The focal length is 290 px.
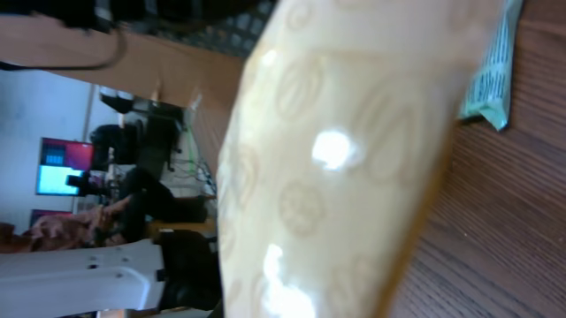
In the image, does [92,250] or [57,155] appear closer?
[92,250]

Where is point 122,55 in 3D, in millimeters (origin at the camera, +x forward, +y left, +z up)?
(688, 382, 248)

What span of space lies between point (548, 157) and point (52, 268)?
0.427 m

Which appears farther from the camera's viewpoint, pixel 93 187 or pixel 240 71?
pixel 93 187

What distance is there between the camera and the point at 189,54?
76.0 centimetres

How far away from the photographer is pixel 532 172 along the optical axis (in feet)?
0.665

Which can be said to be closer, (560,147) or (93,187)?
(560,147)

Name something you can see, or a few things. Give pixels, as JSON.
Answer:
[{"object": "bag", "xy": [327, 150]}]

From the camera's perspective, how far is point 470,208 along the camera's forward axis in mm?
230

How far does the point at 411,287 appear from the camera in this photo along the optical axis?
7.1cm

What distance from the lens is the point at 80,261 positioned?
290 millimetres

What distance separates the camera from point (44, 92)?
114.87 inches

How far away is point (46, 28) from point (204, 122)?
37.7 cm

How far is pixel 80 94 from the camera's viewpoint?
3.036 meters

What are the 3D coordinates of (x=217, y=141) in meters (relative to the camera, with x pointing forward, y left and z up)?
(0.668, 0.145, 0.037)

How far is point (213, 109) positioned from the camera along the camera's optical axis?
72.6 cm

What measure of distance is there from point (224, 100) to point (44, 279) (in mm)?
489

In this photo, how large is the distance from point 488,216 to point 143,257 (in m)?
0.336
